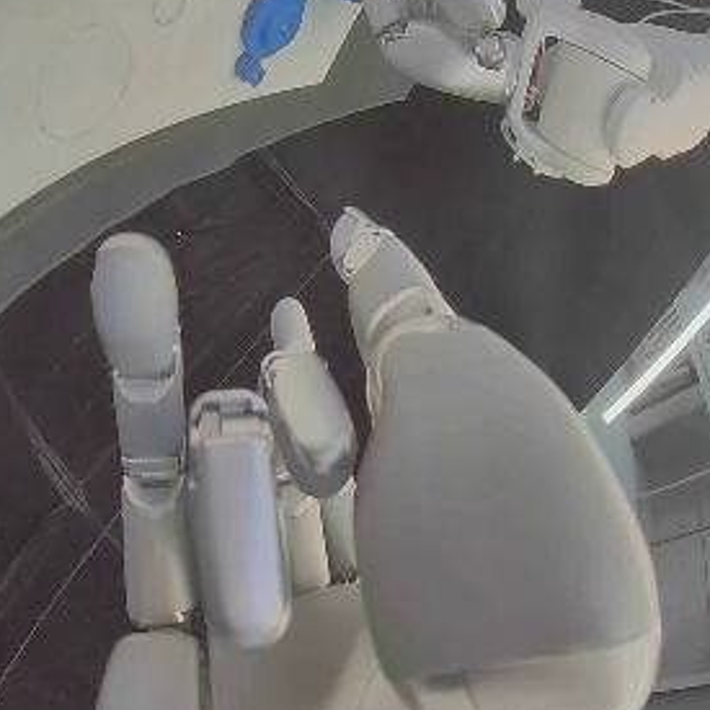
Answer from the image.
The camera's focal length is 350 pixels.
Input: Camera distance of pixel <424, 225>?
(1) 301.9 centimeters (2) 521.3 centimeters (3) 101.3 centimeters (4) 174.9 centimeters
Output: (3)
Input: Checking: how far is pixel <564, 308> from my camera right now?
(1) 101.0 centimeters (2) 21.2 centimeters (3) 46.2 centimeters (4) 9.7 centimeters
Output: (1)
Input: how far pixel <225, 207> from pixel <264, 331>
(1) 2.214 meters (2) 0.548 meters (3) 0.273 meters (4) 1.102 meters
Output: (3)
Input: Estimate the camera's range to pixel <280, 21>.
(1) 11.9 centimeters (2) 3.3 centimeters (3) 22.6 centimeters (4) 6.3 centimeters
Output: (3)
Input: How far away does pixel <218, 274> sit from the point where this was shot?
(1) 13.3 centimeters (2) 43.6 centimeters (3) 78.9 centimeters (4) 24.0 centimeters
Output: (3)
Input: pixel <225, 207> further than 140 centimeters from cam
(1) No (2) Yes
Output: (1)
